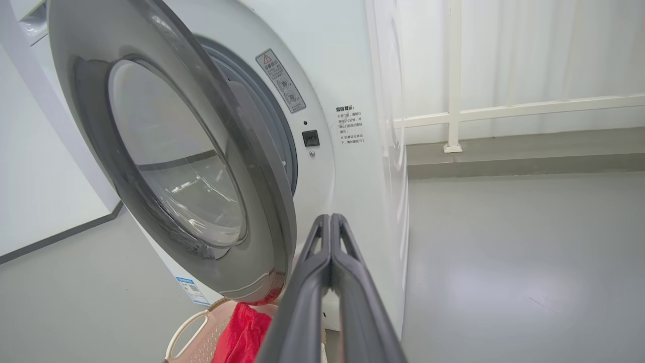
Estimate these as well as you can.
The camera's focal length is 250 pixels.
Compared with pixel (309, 65), pixel (388, 247) is farther from the lens by 9.2 centimeters.
The distance between the lens and pixel (46, 309) is 85.7 centimeters.
The z-distance from the camera to pixel (468, 83) is 100.0 centimeters.
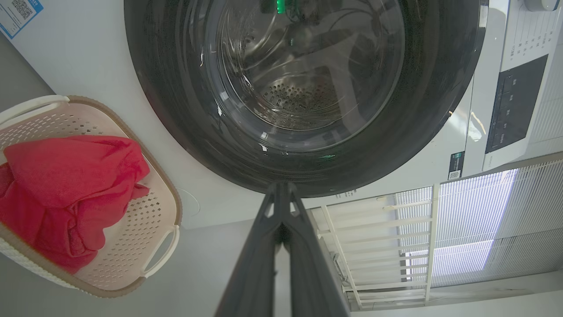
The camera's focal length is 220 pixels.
The distance between the lens and pixel (48, 124) is 30.1 centimeters.
The z-distance from the camera to pixel (145, 71) is 31.2 centimeters.
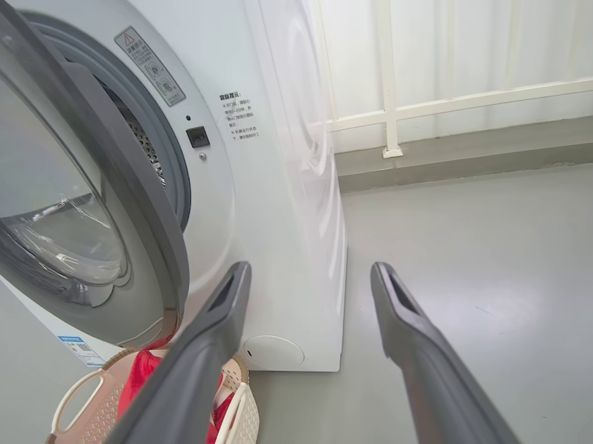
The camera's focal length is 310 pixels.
The distance between the lens and pixel (540, 39) is 93.0 centimeters.
The z-distance from the camera to pixel (141, 43) is 29.5 centimeters.
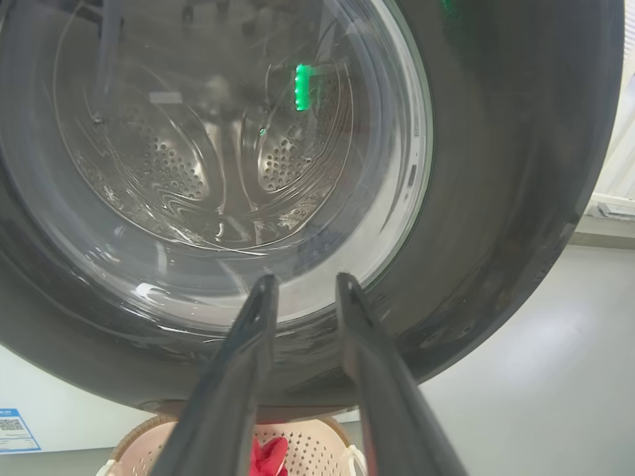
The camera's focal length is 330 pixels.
The distance between the lens and pixel (0, 48) is 18.0 centimeters.
The z-distance from the camera to pixel (551, 388) is 73.6 centimeters.
